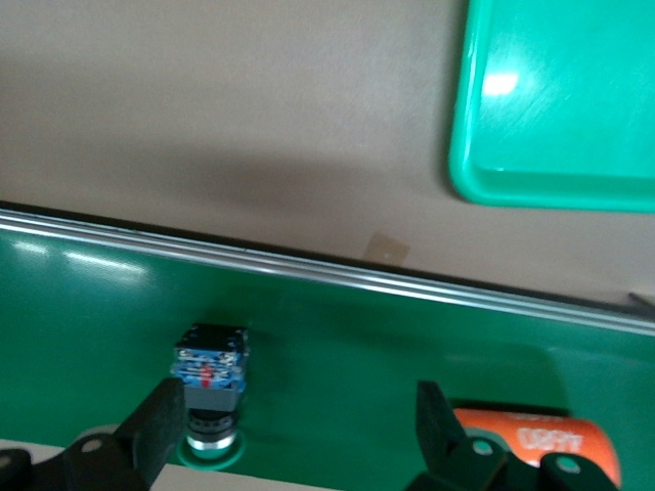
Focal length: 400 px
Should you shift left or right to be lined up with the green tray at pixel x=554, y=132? Right!
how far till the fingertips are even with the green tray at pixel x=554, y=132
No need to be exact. Around 11 cm to go.
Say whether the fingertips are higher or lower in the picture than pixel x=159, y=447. The fingertips are higher in the picture.
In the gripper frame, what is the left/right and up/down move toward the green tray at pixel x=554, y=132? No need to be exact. The gripper should go 16 cm to the right and 12 cm up.
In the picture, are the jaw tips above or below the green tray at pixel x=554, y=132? In the picture, the jaw tips are below the green tray at pixel x=554, y=132.
